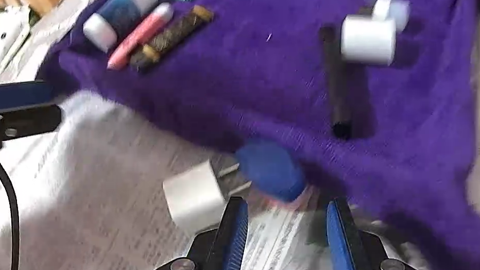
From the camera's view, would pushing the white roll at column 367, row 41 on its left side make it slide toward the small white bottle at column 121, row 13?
no
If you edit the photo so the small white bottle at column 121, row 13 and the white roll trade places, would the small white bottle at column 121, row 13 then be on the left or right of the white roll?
right
